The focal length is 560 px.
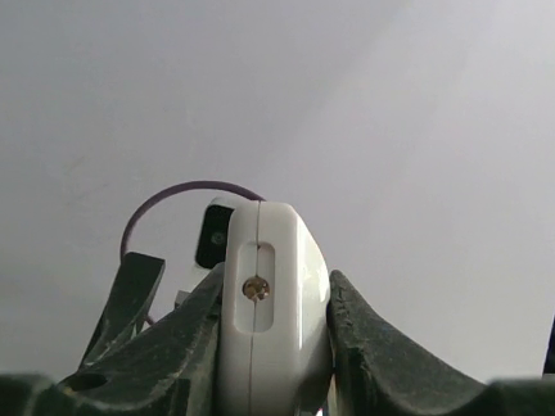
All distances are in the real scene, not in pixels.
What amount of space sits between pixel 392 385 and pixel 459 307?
2.874 feet

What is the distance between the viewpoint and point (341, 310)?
109 mm

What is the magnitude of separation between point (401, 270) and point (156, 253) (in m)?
0.367

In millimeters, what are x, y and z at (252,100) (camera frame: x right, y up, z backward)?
(-32, 141, -731)

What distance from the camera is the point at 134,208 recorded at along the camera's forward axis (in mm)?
749

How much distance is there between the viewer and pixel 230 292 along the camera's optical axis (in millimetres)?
105

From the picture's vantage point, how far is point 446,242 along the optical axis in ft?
2.769

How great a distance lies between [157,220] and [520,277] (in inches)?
22.84

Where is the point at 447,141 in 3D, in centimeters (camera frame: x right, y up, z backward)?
(24.4, 9.4, -78.9)

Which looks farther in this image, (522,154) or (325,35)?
(522,154)

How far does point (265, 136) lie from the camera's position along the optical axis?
74.8cm

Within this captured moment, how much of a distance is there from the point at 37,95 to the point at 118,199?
162mm

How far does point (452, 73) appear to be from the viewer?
759 mm

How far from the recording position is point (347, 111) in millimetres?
754

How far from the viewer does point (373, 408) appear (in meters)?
0.063

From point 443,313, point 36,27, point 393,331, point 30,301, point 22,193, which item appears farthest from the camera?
point 443,313

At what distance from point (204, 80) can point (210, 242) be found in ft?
1.411

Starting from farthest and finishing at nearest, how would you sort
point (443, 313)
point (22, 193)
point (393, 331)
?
1. point (443, 313)
2. point (22, 193)
3. point (393, 331)

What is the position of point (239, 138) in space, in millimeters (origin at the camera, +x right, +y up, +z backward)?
(-50, 93, -743)

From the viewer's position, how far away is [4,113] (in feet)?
2.249

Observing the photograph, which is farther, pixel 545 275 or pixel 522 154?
pixel 545 275

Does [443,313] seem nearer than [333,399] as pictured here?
No

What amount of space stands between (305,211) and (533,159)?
35.3 centimetres
